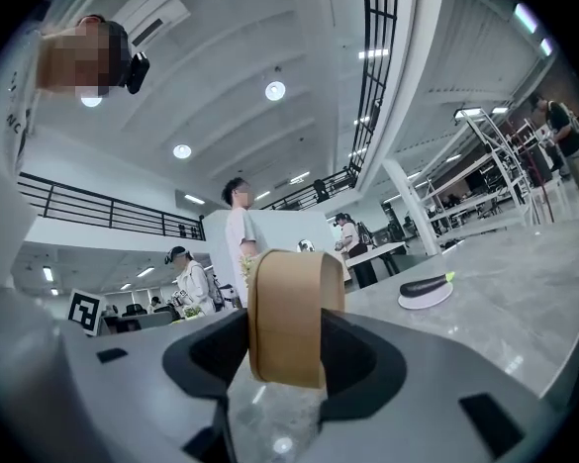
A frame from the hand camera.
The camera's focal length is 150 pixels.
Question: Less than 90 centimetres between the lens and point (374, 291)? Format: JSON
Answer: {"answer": true}

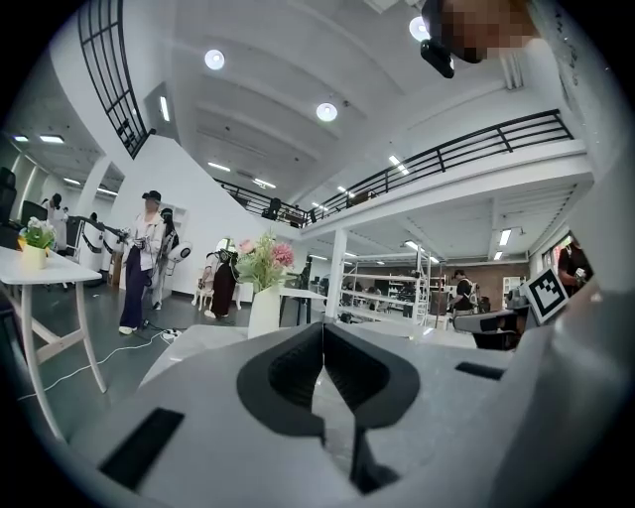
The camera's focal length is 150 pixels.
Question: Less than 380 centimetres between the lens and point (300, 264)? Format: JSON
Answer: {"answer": false}

